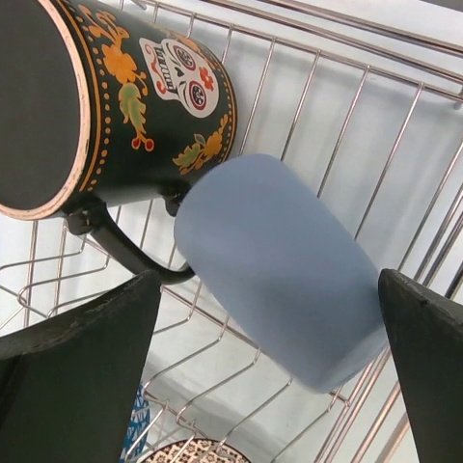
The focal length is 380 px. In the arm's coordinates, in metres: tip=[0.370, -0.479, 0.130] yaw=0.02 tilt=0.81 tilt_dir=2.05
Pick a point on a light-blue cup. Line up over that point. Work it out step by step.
Light-blue cup: pixel (275, 258)
Where the gripper would land: (295, 262)
Offset right in the picture ≈ -0.011 m
Offset up in the picture ≈ 0.001 m
Picture right, in the arm's axes = (cos(yaw), sin(yaw)) = (cos(0.02), sin(0.02)) = (1.000, 0.020)
Picture up, in the arm's axes = (-sin(yaw), cos(yaw)) = (-0.020, 1.000)
Move = offset right × picture right + offset up × picture up = -0.011 × (1.000, 0.020) + 0.001 × (-0.020, 1.000) = (-0.011, 0.001) m
New position = tip + move = (0.370, -0.479) + (-0.011, 0.001) = (0.359, -0.478) m
Length of the move = √((-0.011)² + 0.001²) = 0.011 m
Lined up before moving (within 0.02 m)? 0.011 < 0.02, so yes
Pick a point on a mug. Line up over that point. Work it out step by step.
Mug: pixel (95, 108)
Where the gripper would land: (295, 262)
Offset right in the picture ≈ -0.064 m
Offset up in the picture ≈ 0.067 m
Picture right, in the arm's axes = (cos(yaw), sin(yaw)) = (cos(0.02), sin(0.02)) = (1.000, 0.020)
Picture up, in the arm's axes = (-sin(yaw), cos(yaw)) = (-0.020, 1.000)
Move = offset right × picture right + offset up × picture up = -0.064 × (1.000, 0.020) + 0.067 × (-0.020, 1.000) = (-0.065, 0.066) m
New position = tip + move = (0.370, -0.479) + (-0.065, 0.066) = (0.305, -0.413) m
Length of the move = √((-0.065)² + 0.066²) = 0.093 m
Lined up before moving (within 0.02 m)? 0.093 ≥ 0.02, so no
